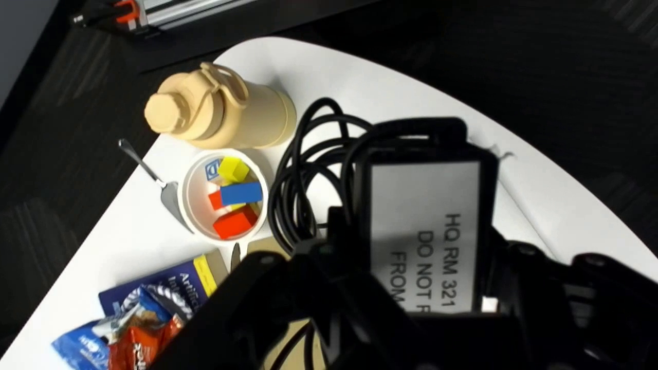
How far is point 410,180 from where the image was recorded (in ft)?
0.431

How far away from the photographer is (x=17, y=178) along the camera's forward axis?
5.637 ft

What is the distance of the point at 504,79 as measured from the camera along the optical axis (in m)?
1.240

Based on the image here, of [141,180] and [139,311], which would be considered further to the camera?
[141,180]

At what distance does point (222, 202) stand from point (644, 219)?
132.2 cm

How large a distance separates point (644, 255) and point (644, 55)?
3.094 feet

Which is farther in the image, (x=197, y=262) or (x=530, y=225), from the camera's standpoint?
(x=197, y=262)

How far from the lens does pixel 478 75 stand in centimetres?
125.8

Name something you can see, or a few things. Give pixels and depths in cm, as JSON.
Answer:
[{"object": "power pack", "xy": [424, 205], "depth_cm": 13.3}]

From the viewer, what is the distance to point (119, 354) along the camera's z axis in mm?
574

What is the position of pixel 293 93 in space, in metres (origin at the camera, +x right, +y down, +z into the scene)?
(-0.062, -0.150, 0.605)

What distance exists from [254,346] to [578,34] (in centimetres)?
142.0

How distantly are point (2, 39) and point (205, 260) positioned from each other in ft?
4.840

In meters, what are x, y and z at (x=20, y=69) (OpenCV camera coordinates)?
(-1.283, -0.486, 1.559)

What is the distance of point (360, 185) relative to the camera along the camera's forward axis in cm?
13.7

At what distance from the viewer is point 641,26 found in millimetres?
1127

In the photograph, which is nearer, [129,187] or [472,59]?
[129,187]

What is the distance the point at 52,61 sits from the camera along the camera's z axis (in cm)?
158.4
